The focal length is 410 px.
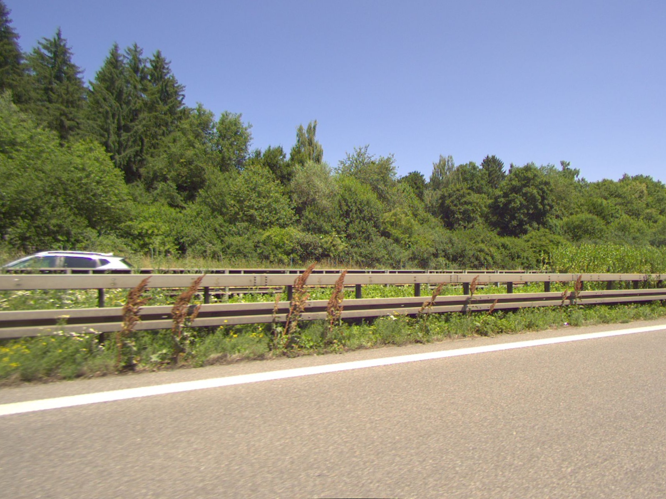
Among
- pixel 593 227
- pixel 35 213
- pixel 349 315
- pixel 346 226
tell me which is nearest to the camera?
pixel 349 315

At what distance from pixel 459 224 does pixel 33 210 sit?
4762 cm

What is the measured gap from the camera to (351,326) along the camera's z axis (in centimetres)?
683

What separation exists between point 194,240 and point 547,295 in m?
30.8

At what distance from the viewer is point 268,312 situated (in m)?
6.16

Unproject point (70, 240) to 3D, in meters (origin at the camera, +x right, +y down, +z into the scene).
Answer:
(-18.06, -0.62, 29.44)

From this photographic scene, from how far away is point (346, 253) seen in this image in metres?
37.5

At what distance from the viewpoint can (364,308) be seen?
23.3 feet

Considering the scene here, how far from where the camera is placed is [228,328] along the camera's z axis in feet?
20.2

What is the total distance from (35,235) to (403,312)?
29054 millimetres

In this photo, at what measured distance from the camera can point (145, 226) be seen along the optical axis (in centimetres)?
3428

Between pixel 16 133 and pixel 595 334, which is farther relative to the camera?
pixel 16 133

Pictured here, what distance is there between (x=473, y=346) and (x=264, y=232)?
2940 centimetres

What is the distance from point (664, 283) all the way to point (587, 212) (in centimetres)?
5358

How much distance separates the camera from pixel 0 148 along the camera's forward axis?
31.1 metres

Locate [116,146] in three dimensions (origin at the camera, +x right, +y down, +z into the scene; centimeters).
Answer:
(-2432, -1122, 4779)

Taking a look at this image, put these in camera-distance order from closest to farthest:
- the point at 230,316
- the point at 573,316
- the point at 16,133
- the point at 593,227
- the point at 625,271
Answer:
the point at 230,316
the point at 573,316
the point at 625,271
the point at 16,133
the point at 593,227

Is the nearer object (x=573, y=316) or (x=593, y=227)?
(x=573, y=316)

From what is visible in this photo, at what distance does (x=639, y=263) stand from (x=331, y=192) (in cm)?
3231

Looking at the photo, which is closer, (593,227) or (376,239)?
(376,239)

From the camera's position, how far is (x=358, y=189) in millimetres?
43679

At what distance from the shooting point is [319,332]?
6.39 meters

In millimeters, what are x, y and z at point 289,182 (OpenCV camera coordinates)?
(-4310, -6420, 41169)
